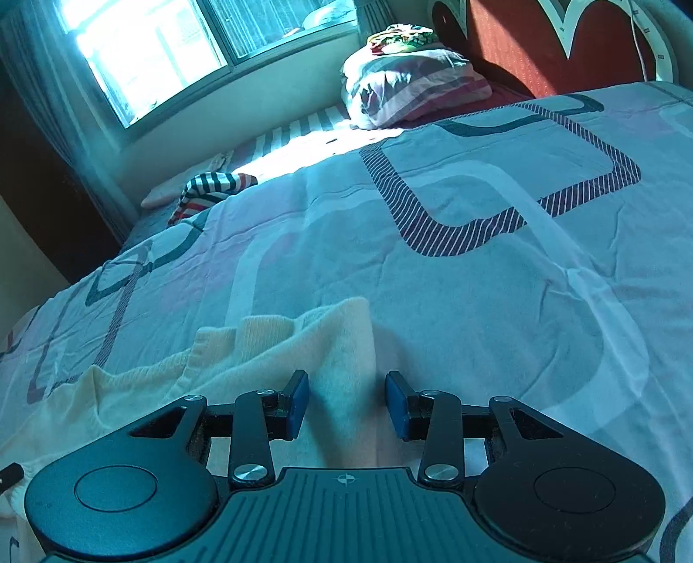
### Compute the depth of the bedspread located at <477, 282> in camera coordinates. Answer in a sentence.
It's about 0.184 m away.

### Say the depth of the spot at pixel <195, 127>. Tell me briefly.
1.598 m.

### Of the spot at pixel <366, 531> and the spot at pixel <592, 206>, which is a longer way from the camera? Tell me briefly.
Farther: the spot at pixel <592, 206>

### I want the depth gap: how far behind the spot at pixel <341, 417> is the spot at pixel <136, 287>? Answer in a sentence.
It's 0.212 m farther away.

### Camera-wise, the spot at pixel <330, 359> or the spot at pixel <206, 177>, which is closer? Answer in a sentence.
The spot at pixel <330, 359> is closer to the camera.

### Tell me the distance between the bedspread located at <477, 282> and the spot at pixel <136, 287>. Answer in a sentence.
I get 0.367 m.

